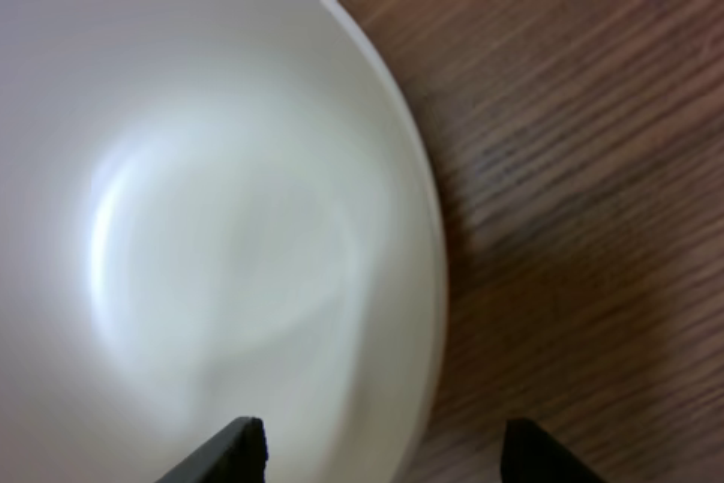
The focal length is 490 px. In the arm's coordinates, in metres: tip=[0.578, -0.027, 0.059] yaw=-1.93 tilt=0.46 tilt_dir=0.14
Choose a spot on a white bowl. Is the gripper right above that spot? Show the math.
White bowl: at (174, 267)
Where the gripper would land: (416, 379)
Gap right in the image ~ -0.088 m
Gap up in the image ~ 0.032 m
Image right, in the arm's axes = (cos(yaw), sin(yaw)) = (cos(-1.93), sin(-1.93)) = (-0.352, -0.936)
Image up, in the arm's axes = (-sin(yaw), cos(yaw)) = (0.936, -0.352)
Move = gap right * image right + gap up * image up = -0.088 * (-0.352, -0.936) + 0.032 * (0.936, -0.352) = (0.061, 0.071) m
New position = tip + move = (0.578, -0.027) + (0.061, 0.071) = (0.639, 0.044) m
Distance to move = sqrt(0.061**2 + 0.071**2) = 0.094 m
Lined up (within 0.02 m)? 0.094 >= 0.02, so no
